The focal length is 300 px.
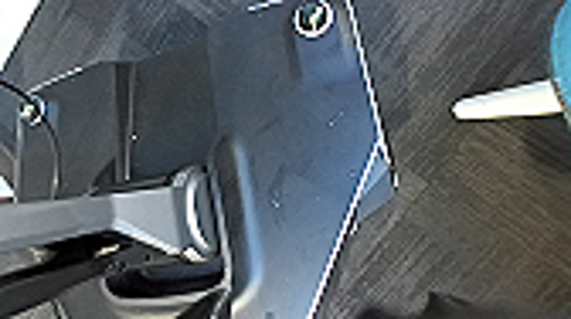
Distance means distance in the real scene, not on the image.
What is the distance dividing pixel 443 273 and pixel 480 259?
7.6 centimetres

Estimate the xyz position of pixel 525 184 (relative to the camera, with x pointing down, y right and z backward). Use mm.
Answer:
(44, 480, -571)

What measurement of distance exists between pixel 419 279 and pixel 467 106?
37.1 centimetres

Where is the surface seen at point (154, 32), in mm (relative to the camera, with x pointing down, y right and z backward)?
(-350, -330, -794)

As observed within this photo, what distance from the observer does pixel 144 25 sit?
2.626ft

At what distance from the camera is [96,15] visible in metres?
0.842

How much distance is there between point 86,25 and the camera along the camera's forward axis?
85.4cm

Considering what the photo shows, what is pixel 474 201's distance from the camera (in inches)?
23.64

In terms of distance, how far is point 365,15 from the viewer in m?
0.659

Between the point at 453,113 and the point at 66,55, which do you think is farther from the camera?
the point at 66,55

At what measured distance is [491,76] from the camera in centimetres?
59.0

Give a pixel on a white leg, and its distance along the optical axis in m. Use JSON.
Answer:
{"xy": [501, 100], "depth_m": 0.444}

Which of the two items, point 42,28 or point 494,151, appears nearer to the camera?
point 494,151

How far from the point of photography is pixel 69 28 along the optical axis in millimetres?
873

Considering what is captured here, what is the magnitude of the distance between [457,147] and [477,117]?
0.100 m

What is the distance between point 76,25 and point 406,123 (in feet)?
3.123

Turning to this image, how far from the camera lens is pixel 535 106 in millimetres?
384
